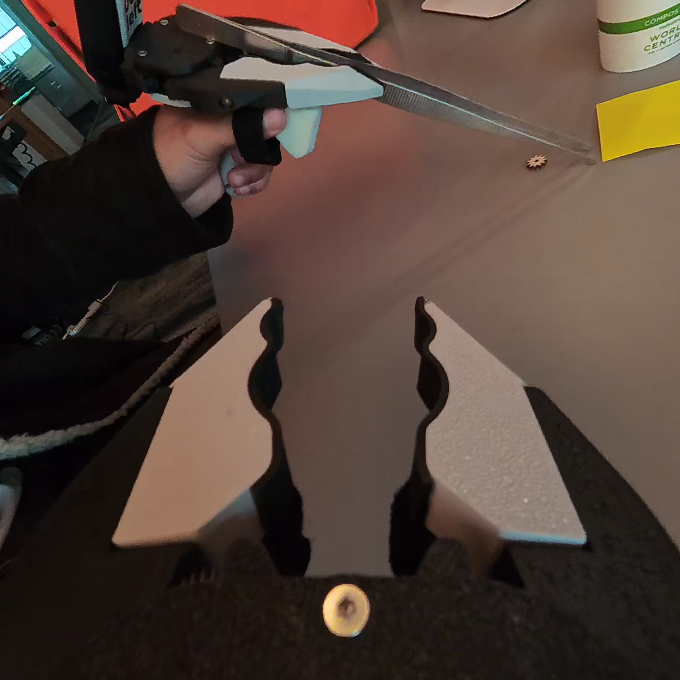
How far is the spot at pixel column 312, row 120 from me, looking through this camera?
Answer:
0.269 m.
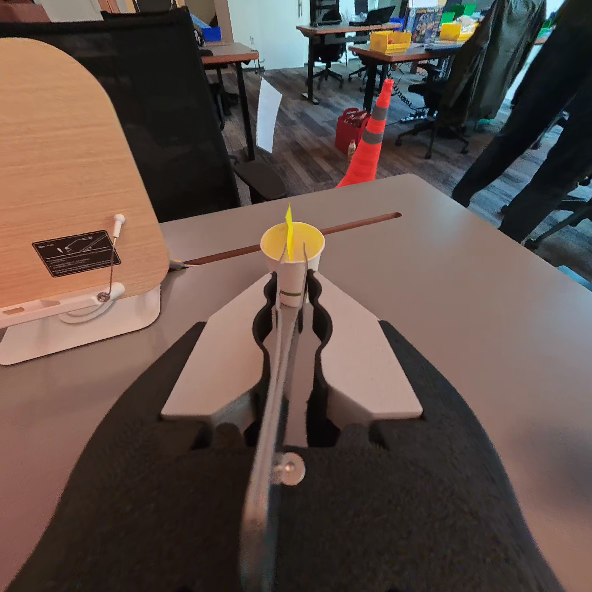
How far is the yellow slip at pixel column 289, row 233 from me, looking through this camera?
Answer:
0.304 m.
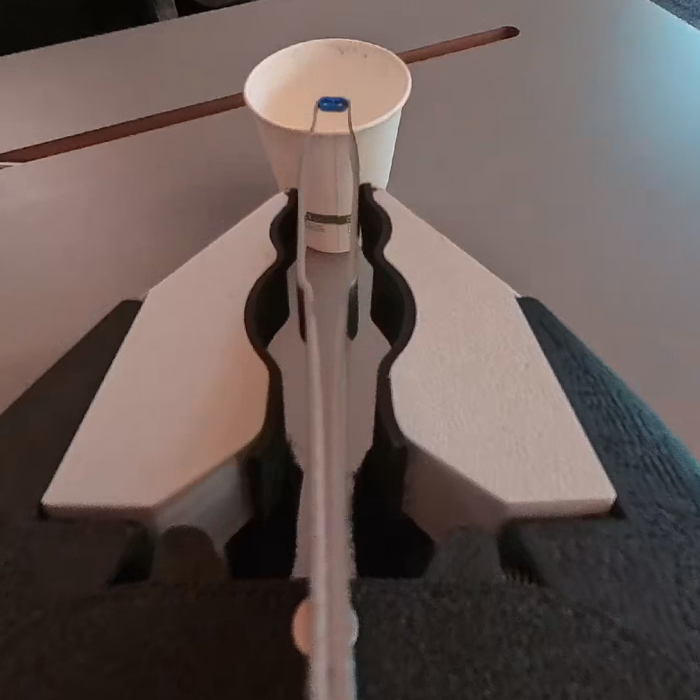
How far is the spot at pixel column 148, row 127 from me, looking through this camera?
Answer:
0.425 m.
